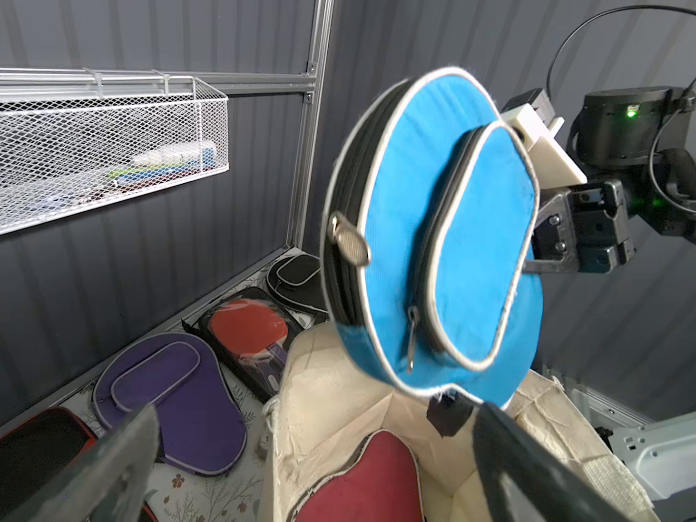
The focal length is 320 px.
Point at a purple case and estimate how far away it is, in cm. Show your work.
Pixel: (166, 372)
Endpoints: (116, 357), (245, 445)
Apparent size = √((245 − 116)² + (445 − 357)²) = 156 px
Physical size ≈ 27.6 cm
Distance from the camera = focal length × physical size / apparent size = 320 × 27.6 / 156 = 56.6 cm
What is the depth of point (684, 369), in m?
0.608
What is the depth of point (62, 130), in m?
0.353
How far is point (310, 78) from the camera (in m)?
0.784
